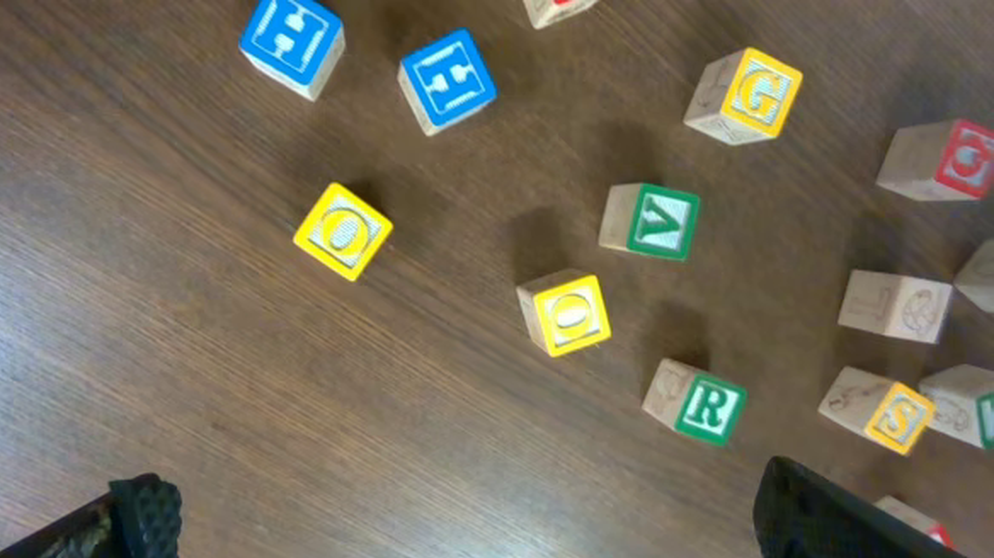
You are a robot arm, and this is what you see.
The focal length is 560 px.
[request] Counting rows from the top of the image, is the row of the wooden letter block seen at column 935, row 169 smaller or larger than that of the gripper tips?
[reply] smaller
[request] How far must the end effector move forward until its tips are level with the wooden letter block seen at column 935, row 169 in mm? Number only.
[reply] 193
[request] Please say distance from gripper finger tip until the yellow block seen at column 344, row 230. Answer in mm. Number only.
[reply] 154
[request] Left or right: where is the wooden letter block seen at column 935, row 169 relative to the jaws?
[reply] right
